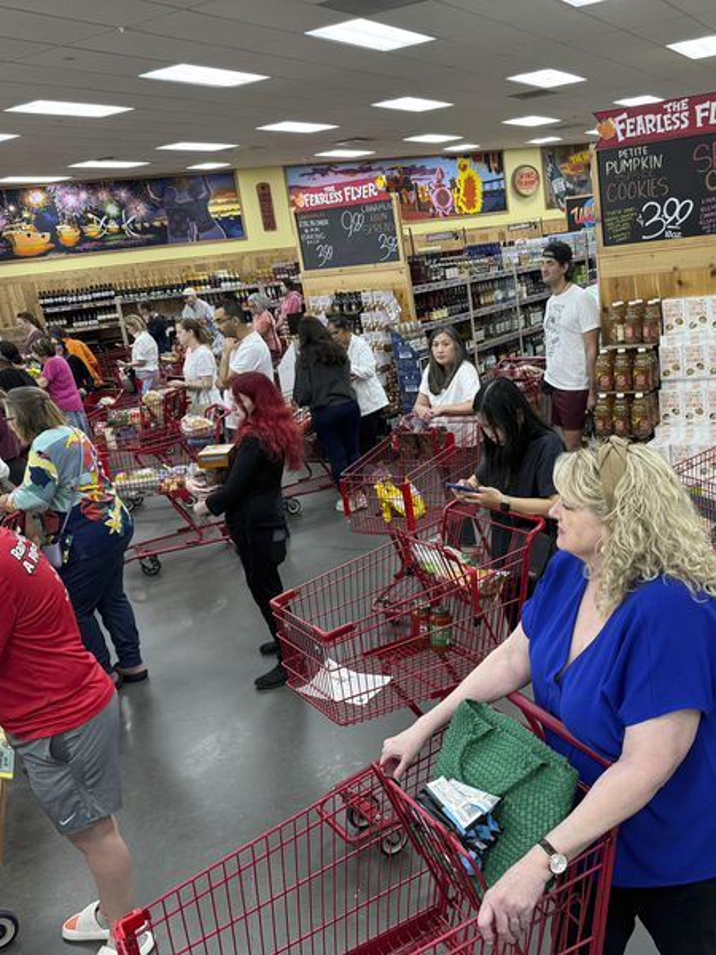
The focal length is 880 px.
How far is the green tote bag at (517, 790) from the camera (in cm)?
175.1
